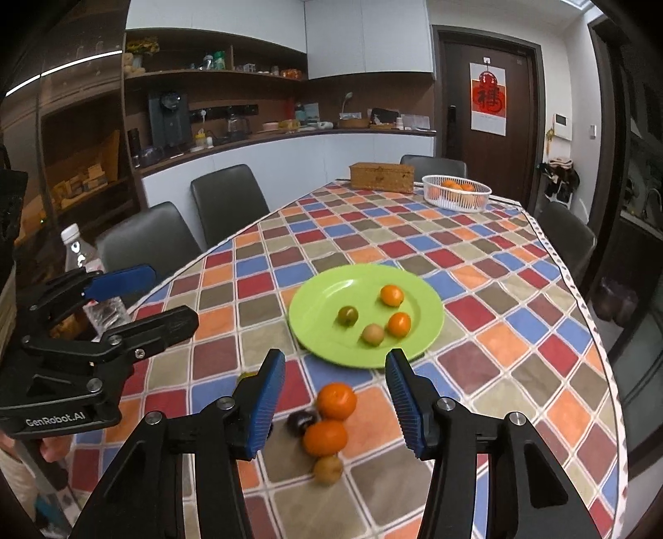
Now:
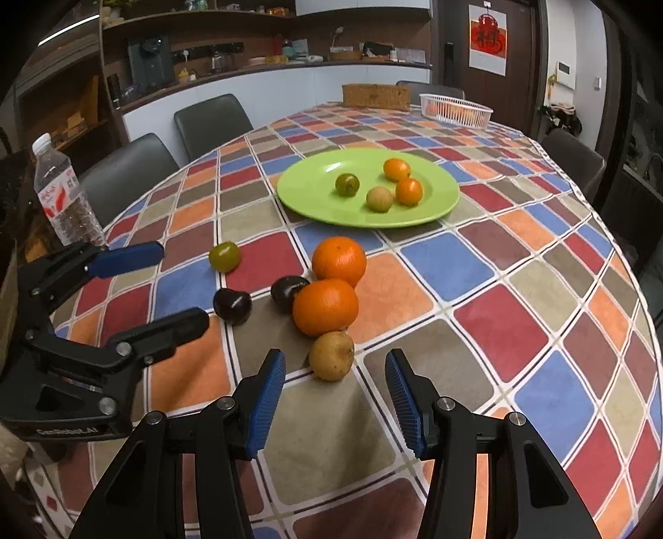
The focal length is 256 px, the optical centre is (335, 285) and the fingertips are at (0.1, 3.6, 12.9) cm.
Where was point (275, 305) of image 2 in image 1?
[290, 429]
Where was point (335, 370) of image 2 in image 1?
[330, 478]
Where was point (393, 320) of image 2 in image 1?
[373, 443]
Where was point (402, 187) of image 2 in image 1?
[393, 322]
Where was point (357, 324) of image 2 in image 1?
[347, 447]
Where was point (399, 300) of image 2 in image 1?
[379, 428]
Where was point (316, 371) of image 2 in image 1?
[317, 477]
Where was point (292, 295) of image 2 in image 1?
[303, 426]
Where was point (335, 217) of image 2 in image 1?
[336, 355]
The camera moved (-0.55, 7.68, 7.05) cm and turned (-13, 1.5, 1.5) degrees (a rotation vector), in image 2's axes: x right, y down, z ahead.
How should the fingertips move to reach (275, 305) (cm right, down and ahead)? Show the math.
Match in image 1: (290, 429)
Lens distortion: too large to triangulate
Depth by eye ≈ 18.8 cm
Right of the camera = (x - centre x) × depth / focal length = (275 - 335) × 18.8 / 256 = -4.4 cm
Down from the camera = (y - centre y) × depth / focal length = (305 - 285) × 18.8 / 256 = 1.5 cm
From the fingertips = (right, down, depth) - fingertips = (-4.4, 1.5, 18.8) - (0.1, 3.6, 12.9) = (-4.5, -2.1, 5.9) cm
If I closed now, would that point be between the fingertips? no
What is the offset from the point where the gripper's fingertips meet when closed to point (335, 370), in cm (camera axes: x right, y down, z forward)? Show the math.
Match in image 1: (330, 478)
Lens distortion: too large to triangulate
Depth by eye ≈ 13.3 cm
Right of the camera = (x - centre x) × depth / focal length = (335 - 335) × 13.3 / 256 = 0.0 cm
Down from the camera = (y - centre y) × depth / focal length = (370 - 285) × 13.3 / 256 = 4.4 cm
From the fingertips = (right, down, depth) - fingertips = (0.0, 4.4, 13.3) - (0.1, 3.6, 12.9) = (-0.1, 0.8, 0.4) cm
If I closed now, would that point be between the fingertips? yes
